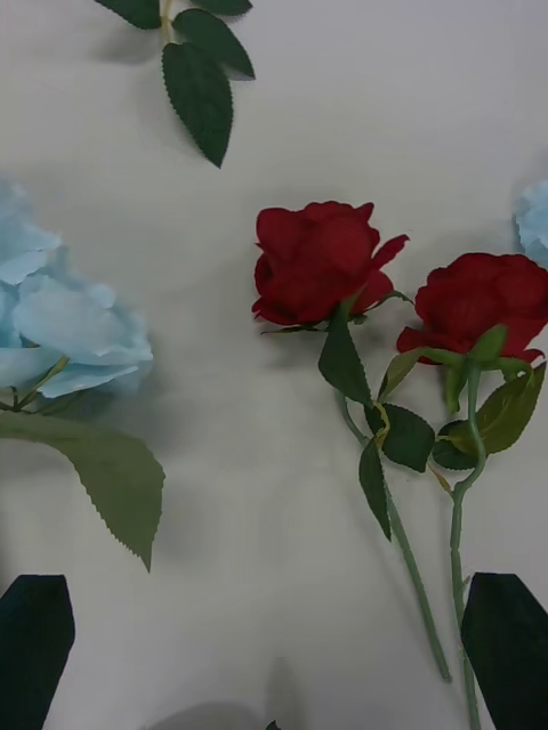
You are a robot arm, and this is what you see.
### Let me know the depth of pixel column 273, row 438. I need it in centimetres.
28.0 cm.

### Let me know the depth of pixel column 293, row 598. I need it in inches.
10.8 in.

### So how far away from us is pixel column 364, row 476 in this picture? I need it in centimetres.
24.8 cm.

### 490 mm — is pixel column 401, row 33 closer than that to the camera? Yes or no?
Yes.

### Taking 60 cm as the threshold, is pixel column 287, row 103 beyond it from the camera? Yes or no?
No.

